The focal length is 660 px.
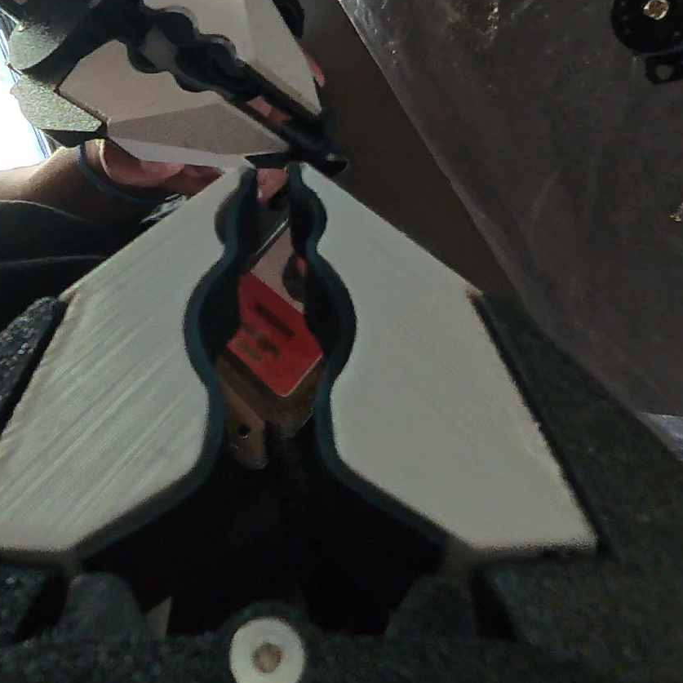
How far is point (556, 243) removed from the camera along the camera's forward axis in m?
0.243

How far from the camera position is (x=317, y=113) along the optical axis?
14.6 centimetres

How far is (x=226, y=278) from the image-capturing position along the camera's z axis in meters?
0.102

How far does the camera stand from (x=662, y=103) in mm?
205

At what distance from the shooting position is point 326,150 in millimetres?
147
